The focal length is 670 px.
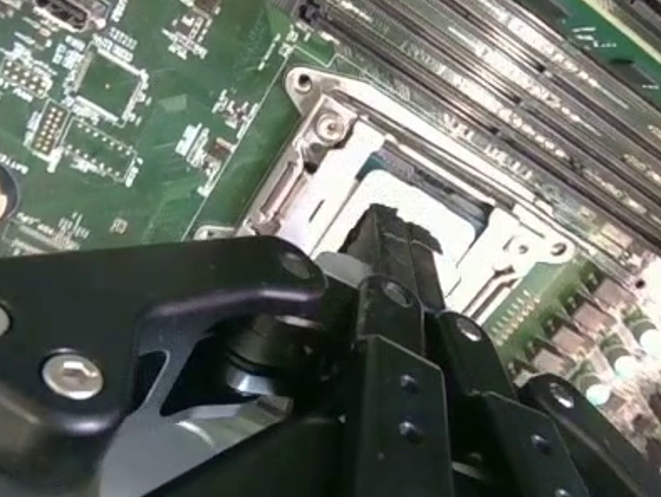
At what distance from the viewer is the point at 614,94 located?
0.611 ft

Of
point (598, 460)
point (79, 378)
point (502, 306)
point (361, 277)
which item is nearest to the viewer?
point (79, 378)

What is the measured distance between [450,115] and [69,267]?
0.131 m

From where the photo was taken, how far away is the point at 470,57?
0.599ft

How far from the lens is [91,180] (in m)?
0.201

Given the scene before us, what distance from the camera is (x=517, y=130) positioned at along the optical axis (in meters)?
0.191

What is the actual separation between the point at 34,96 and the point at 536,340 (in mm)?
173

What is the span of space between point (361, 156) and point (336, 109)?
1.5 centimetres

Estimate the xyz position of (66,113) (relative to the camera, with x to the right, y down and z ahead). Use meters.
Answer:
(-0.075, -0.038, 0.193)

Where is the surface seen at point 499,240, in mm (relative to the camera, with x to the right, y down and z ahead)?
(51, -2, 202)

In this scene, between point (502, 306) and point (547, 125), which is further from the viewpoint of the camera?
point (502, 306)

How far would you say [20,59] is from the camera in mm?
187

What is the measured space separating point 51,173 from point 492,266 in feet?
0.447

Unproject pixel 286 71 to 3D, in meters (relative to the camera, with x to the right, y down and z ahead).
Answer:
(-0.012, -0.049, 0.187)

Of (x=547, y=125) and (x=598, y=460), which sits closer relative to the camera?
(x=598, y=460)

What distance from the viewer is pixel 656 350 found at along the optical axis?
225 mm

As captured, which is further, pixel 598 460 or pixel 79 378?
pixel 598 460

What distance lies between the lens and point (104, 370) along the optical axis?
0.236 ft

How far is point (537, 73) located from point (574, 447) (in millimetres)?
114

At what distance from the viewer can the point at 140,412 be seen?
90 millimetres

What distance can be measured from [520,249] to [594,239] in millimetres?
25

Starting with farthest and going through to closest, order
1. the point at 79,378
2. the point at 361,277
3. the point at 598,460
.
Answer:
the point at 361,277
the point at 598,460
the point at 79,378

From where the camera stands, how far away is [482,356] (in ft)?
0.379
